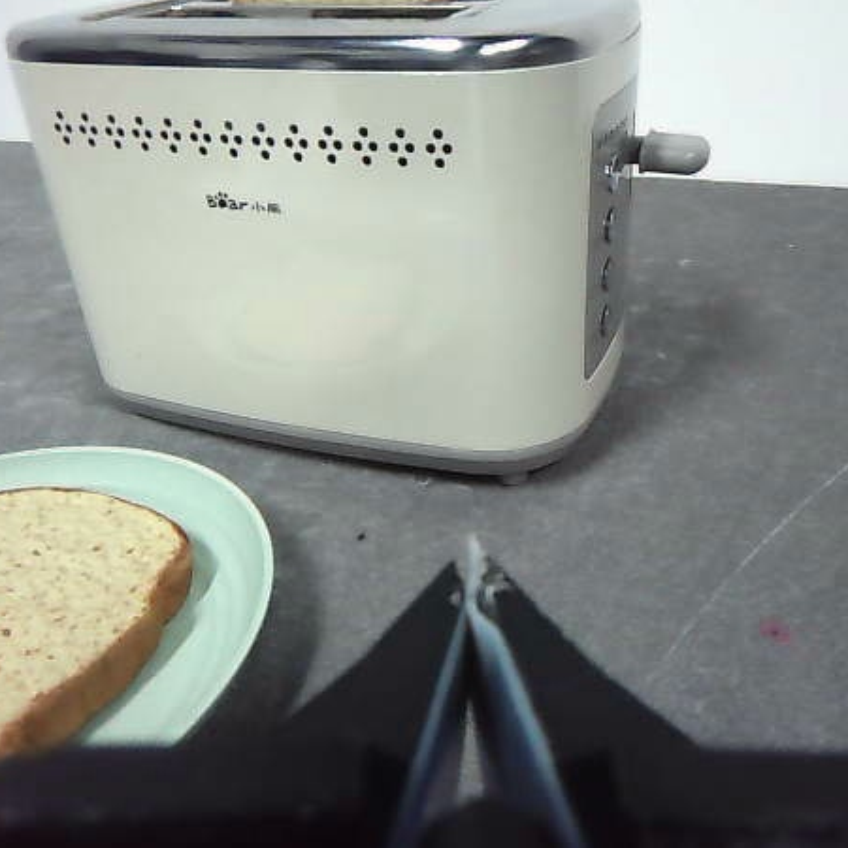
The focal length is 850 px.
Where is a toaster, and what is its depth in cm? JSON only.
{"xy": [342, 221], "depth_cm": 31.3}
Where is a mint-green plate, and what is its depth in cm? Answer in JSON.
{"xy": [208, 637], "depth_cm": 29.1}
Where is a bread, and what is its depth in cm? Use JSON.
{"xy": [12, 619], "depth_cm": 27.9}
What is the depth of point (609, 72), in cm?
30.5
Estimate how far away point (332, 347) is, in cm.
34.6
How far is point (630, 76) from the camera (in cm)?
33.6
